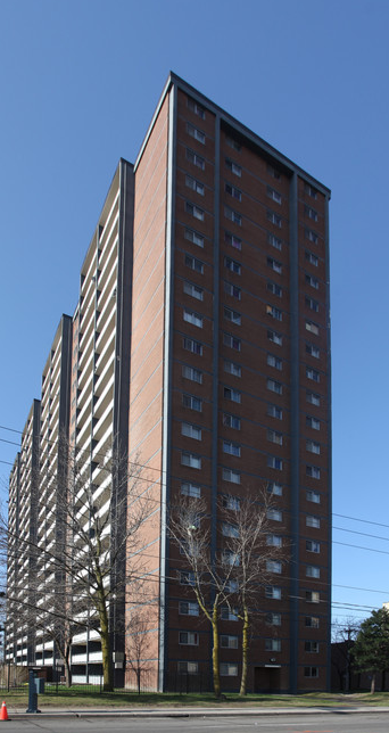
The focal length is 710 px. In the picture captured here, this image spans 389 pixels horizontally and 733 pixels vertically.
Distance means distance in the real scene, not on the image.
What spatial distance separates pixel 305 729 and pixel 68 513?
18956 mm

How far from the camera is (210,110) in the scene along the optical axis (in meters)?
62.0

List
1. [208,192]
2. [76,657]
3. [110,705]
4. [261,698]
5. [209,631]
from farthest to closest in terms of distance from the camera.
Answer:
[76,657] → [208,192] → [209,631] → [261,698] → [110,705]

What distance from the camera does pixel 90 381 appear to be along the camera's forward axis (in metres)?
77.9

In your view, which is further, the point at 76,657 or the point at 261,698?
the point at 76,657

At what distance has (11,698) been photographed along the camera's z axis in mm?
30663

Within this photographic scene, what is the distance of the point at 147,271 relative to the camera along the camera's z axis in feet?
198

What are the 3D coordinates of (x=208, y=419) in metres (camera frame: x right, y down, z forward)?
(1.07, 3.99, 53.39)

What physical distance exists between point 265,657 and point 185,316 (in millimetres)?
26349

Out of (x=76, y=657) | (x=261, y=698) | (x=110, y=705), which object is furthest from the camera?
(x=76, y=657)

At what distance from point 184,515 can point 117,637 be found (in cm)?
1293

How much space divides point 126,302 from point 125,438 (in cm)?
1308

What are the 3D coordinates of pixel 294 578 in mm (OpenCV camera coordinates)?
(7965, 16977, 56626)

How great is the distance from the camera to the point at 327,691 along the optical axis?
56.2 meters

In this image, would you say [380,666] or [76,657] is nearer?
[380,666]

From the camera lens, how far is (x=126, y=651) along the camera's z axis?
51.6 m

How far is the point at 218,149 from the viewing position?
2433 inches

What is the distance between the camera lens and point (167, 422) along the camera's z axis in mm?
50357

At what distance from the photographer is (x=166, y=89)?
5994 cm

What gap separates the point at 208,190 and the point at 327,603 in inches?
1413

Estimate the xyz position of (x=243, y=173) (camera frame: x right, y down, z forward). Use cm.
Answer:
(453, -1765, 6468)

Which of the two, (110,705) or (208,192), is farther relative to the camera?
(208,192)

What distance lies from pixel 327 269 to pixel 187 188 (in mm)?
18407
